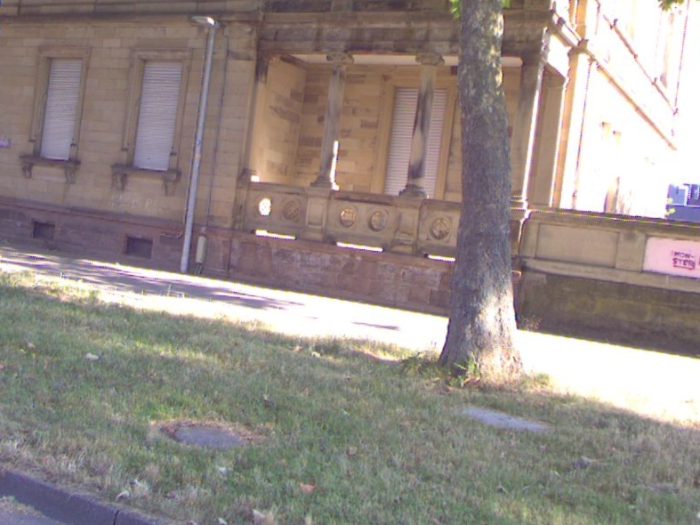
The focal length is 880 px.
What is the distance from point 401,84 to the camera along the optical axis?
1654 centimetres

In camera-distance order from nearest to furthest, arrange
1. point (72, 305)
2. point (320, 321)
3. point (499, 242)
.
1. point (499, 242)
2. point (72, 305)
3. point (320, 321)

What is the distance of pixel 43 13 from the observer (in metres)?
18.0

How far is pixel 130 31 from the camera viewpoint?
16916mm

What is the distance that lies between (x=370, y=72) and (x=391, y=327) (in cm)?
667

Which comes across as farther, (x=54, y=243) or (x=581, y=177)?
(x=54, y=243)

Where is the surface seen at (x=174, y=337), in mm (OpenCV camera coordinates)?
(-1763, 723, 8667)

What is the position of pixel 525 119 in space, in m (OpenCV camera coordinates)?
(2.63, -2.10, 13.64)

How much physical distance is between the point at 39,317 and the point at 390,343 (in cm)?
373

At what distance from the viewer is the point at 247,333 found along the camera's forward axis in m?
9.53

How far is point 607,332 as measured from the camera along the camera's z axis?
1314 cm

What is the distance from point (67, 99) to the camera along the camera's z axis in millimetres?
17892

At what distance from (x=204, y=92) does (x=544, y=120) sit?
6.10 meters

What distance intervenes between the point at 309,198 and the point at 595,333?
512cm

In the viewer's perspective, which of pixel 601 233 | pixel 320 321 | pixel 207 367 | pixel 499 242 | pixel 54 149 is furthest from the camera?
pixel 54 149

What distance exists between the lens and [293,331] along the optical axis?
988cm

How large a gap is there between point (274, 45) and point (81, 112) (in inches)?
179

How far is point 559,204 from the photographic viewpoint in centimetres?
1522

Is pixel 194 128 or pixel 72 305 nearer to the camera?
pixel 72 305

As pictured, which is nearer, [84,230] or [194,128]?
[194,128]

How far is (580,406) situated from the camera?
7.60 meters

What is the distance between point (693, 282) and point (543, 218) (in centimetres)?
223

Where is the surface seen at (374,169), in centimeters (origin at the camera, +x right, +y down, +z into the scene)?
(44, -170, 1672)
